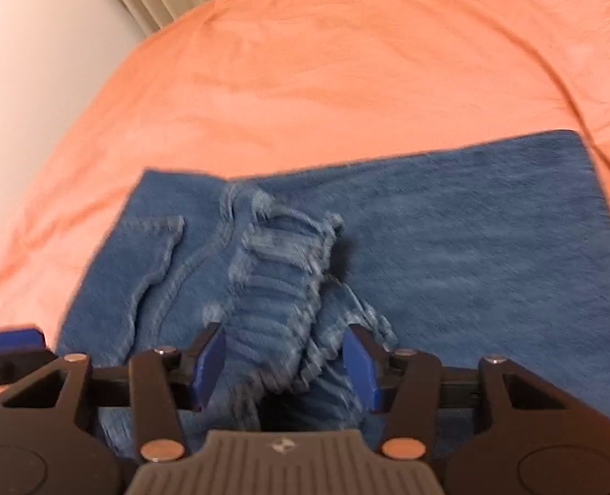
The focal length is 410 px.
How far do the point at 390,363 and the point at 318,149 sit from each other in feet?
0.93

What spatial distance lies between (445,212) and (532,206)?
0.06m

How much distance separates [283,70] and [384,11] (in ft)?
0.52

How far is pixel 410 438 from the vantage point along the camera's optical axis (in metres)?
0.06

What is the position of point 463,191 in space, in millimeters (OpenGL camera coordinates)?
(110, 39, -267)

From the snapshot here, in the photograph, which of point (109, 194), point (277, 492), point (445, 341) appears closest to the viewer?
point (277, 492)

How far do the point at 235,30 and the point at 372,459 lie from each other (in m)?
0.70

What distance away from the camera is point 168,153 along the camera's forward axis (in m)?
0.45

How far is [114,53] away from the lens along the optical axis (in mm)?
1268

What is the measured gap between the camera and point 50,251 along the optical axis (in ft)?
1.42

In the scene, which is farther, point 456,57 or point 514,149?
point 456,57

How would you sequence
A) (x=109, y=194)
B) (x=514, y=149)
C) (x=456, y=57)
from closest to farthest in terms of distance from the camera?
(x=514, y=149) < (x=456, y=57) < (x=109, y=194)

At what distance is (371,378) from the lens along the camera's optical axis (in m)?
0.09

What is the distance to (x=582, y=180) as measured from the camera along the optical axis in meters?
0.23

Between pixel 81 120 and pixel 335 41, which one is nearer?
pixel 335 41

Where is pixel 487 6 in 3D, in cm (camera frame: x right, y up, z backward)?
(21.5, 27.8, -38.0)

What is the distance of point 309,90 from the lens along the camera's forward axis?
416mm

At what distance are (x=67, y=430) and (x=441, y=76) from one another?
15.34 inches

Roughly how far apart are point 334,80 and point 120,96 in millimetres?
451

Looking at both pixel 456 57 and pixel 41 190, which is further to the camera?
pixel 41 190

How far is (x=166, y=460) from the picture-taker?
0.05m

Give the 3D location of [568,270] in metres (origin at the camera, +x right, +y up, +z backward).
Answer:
(0.156, -0.014, -0.205)

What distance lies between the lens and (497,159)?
10.56 inches
